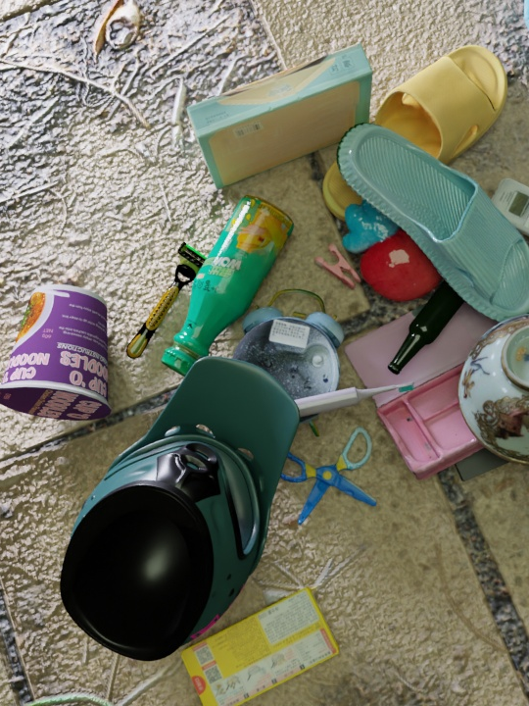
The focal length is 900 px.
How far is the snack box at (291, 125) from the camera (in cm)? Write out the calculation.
Opposite edges: (195, 137), (371, 70)
True size ≈ 20.7 cm
Size in pixels = √((371 − 195)² + (137 − 70)²) = 188 px
Depth = focal length × true size ÷ size in pixels = 900 × 20.7 ÷ 188 = 99.1 cm
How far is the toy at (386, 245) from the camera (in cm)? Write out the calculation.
Opposite edges: (346, 209), (426, 295)
True size ≈ 12.9 cm
Size in pixels = √((426 − 346)² + (295 − 209)²) = 117 px
Depth = focal length × true size ÷ size in pixels = 900 × 12.9 ÷ 117 = 99.2 cm
